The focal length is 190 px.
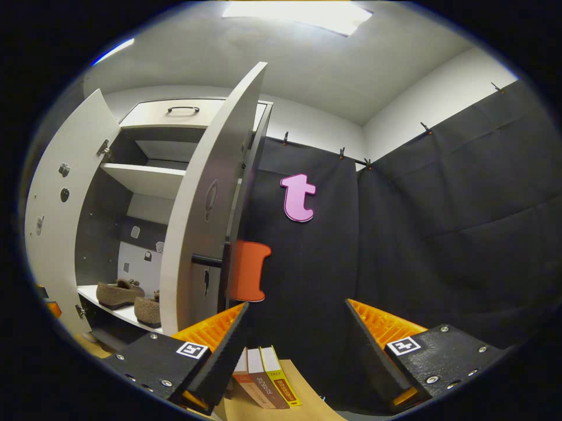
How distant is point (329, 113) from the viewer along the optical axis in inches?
74.11

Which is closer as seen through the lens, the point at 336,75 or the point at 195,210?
the point at 195,210

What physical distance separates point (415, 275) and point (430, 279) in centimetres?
7.3

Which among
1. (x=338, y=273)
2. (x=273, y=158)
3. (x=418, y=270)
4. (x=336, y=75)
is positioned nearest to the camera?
(x=418, y=270)

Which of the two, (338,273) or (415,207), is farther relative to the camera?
(338,273)

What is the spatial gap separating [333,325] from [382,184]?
84.1 cm

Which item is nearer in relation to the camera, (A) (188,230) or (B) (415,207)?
(A) (188,230)

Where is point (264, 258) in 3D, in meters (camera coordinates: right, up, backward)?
(-0.076, -0.238, -0.805)

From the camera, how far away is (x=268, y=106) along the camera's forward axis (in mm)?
506

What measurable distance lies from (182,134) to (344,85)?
68.90 inches

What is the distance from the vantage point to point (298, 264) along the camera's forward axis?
80.3cm

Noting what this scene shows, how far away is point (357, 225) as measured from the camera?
907 millimetres

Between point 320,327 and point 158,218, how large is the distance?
2.879 feet

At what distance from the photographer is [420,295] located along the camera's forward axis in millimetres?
468

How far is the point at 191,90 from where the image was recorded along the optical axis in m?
1.477

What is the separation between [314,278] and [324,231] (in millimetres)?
257

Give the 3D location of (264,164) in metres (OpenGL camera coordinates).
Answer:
(-0.088, 0.277, -0.974)

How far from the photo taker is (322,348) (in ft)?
2.072

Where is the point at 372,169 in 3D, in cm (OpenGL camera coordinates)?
(54.5, 28.3, -101.9)

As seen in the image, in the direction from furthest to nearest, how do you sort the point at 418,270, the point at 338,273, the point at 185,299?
1. the point at 338,273
2. the point at 418,270
3. the point at 185,299

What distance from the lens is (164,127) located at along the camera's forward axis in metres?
0.441

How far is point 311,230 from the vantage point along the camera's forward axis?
2.878 ft

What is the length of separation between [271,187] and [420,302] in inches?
34.22
